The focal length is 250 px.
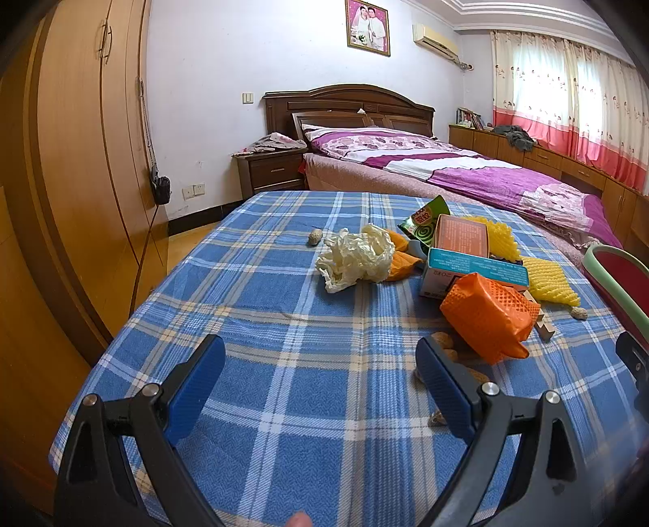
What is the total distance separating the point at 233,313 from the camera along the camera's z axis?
199 millimetres

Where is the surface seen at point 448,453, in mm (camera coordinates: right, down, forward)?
(69, 101, 94)

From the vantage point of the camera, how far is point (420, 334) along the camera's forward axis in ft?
0.566

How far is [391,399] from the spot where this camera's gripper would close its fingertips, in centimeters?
6.0

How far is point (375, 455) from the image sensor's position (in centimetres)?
10.1

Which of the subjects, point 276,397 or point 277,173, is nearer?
point 276,397

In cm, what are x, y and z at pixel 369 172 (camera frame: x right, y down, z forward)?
(24.7, -49.5, 120.4)

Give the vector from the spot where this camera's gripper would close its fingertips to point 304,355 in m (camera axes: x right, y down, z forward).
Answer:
(-0.011, 0.025, 0.032)

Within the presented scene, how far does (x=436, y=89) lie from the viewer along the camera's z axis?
93.52 inches

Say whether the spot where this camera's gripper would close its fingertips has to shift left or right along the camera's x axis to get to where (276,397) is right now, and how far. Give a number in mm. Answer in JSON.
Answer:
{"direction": "left", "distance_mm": 27}

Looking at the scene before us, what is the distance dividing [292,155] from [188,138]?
809 mm

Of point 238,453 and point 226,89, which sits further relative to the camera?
point 226,89

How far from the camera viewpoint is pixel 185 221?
5.705 feet

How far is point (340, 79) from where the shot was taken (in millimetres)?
1804

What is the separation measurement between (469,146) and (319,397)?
363.1 centimetres

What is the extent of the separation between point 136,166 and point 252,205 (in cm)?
88.0

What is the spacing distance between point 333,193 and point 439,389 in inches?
17.06

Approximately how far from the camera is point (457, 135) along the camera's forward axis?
8.998ft

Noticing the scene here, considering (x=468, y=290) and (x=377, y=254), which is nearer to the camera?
(x=468, y=290)

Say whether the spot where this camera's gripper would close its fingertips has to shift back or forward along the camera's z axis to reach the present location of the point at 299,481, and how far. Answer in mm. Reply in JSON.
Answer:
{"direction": "back", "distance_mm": 40}

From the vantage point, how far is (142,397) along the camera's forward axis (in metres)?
0.059

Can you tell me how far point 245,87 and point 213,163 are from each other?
0.669 metres

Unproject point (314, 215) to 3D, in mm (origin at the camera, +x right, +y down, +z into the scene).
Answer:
(-10, -80, 374)

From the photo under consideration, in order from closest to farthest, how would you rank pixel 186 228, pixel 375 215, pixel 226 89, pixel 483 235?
pixel 483 235
pixel 375 215
pixel 226 89
pixel 186 228

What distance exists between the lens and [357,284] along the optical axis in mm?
226

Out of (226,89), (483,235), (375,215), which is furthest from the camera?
(226,89)

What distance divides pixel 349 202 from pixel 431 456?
1.284ft
